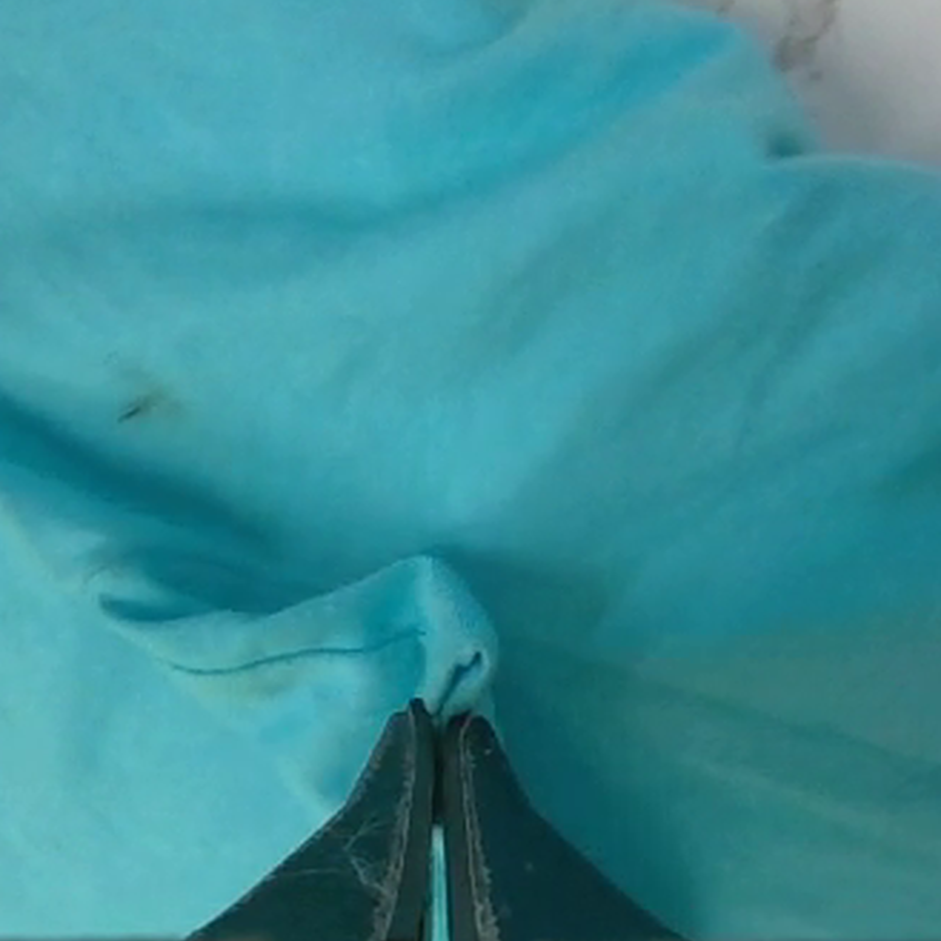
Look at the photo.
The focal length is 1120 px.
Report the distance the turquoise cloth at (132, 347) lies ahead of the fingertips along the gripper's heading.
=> Around 4.9cm.
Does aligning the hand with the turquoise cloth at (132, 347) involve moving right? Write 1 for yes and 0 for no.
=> 0
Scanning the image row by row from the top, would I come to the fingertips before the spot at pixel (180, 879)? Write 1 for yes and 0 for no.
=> 1.
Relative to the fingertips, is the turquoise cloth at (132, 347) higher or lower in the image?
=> Higher.
